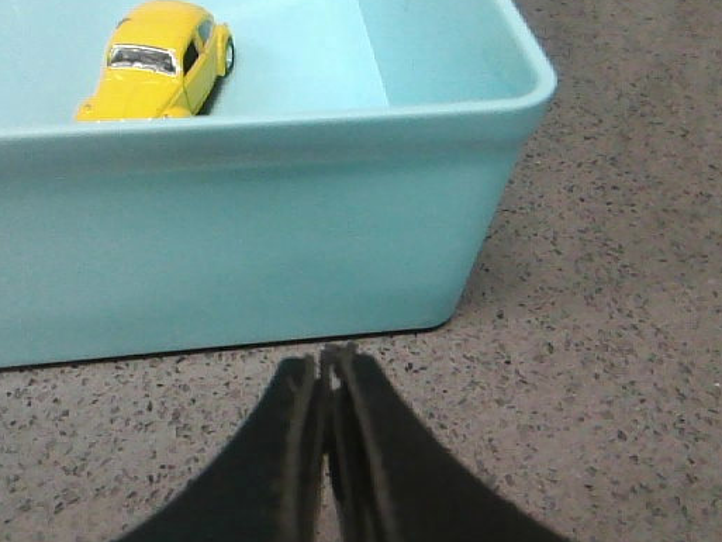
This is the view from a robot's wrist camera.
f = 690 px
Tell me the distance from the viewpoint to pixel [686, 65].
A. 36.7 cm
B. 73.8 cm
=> A
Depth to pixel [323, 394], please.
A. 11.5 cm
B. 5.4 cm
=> A
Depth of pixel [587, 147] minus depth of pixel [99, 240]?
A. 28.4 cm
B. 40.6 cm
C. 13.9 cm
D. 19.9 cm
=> C
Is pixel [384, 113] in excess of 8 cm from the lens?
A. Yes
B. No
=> A
